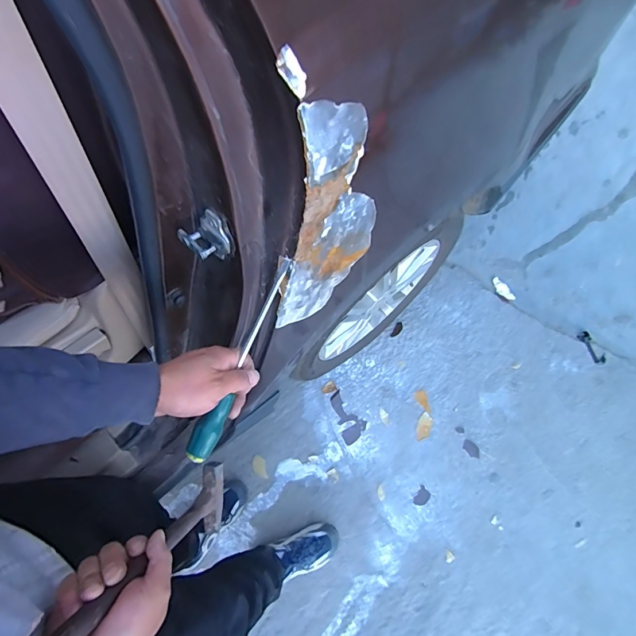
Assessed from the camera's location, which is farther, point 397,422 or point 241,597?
point 397,422

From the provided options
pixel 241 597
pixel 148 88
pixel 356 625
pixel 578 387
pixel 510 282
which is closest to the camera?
pixel 148 88

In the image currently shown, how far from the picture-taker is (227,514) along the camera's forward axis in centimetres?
116.8

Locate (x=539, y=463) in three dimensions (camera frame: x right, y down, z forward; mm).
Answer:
(691, 454, 1249)

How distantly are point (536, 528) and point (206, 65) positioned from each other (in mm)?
1422

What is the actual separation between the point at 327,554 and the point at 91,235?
40.26 inches

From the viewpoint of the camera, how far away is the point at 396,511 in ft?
3.98

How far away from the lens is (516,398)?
131.9 centimetres

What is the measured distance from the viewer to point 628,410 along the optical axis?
1.30 m

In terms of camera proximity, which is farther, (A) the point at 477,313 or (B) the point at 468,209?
(A) the point at 477,313

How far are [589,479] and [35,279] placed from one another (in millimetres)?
1495

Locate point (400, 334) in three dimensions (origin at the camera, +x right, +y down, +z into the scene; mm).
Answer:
(287, 59, 1386)

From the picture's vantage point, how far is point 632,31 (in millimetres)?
1735

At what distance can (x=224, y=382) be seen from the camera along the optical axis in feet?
1.41

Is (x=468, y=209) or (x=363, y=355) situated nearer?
(x=468, y=209)

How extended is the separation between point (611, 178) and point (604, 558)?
4.503 feet

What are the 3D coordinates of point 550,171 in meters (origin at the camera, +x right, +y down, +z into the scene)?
(0.937, -0.591, 1.611)

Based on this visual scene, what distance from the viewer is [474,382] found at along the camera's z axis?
52.75 inches

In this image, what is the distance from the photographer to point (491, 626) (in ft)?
3.66

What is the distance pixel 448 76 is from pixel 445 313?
0.87 meters

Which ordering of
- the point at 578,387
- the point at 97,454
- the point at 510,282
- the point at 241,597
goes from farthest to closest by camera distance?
the point at 510,282, the point at 578,387, the point at 97,454, the point at 241,597

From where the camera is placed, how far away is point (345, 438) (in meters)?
1.28

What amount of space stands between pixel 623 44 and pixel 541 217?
0.96 metres
